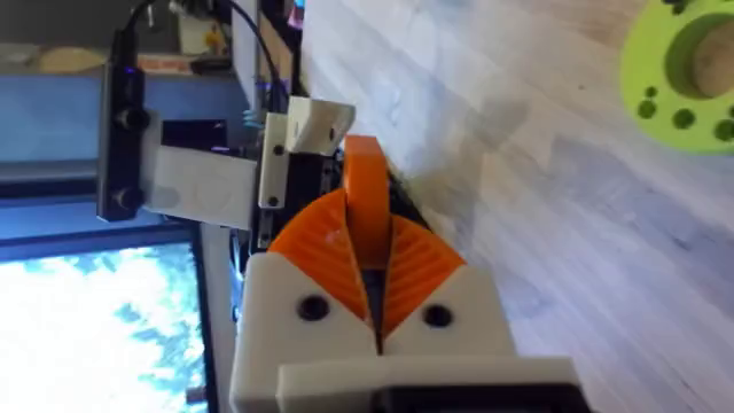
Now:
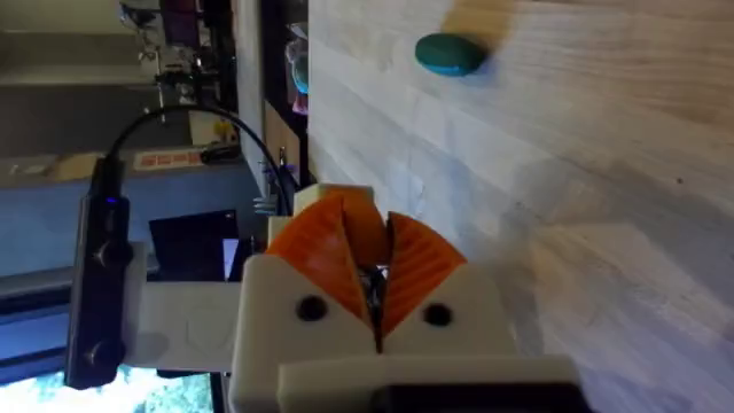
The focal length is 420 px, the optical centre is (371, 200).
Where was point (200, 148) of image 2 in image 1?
[190, 57]
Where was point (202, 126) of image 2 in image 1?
[192, 35]
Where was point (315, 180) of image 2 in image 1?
[306, 92]
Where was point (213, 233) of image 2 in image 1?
[202, 140]
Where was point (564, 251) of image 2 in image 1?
[500, 148]
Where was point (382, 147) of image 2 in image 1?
[369, 60]
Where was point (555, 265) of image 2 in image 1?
[492, 159]
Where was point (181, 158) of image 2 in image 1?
[171, 65]
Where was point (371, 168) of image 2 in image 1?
[357, 79]
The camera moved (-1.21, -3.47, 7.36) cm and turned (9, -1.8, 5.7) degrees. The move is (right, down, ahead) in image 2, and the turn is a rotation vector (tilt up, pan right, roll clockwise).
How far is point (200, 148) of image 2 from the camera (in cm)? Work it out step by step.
Match in image 1: (190, 57)
Lens distortion: small
With the camera's turn undone = (190, 57) rotated by (-9, 1.8, -5.7) degrees = (202, 146)
Parallax in x = 202 - 200 = 2 px, too small to triangulate
Depth ≈ 318.0 cm
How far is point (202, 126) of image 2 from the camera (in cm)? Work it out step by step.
Match in image 1: (192, 35)
Lens distortion: small
With the camera's turn undone = (192, 35) rotated by (-9, 1.8, -5.7) degrees = (203, 125)
Parallax in x = 203 - 202 = 1 px, too small to triangulate
Depth ≈ 433.3 cm
